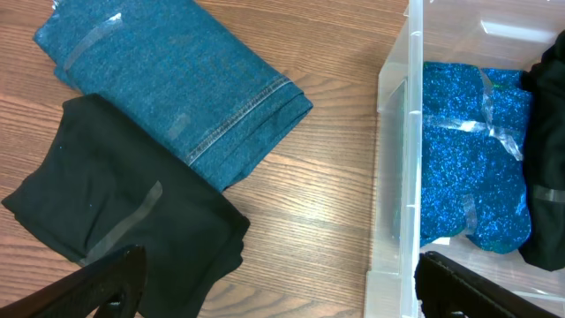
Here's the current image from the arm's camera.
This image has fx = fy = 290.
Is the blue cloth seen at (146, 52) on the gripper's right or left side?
It's left for the blue cloth seen at (146, 52).
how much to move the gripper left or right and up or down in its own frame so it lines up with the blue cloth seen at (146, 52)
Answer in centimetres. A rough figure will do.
To center the blue cloth seen at (146, 52) on the tool axis, the gripper moves 16 cm to the left and 4 cm up.
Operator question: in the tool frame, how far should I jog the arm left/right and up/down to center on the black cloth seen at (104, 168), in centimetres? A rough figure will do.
It's 19 cm to the left and 7 cm down in the gripper's frame.
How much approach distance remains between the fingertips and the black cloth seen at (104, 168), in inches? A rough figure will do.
8 in in the pointing direction.
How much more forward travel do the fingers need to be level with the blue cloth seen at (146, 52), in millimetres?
281 mm from the fingertips.
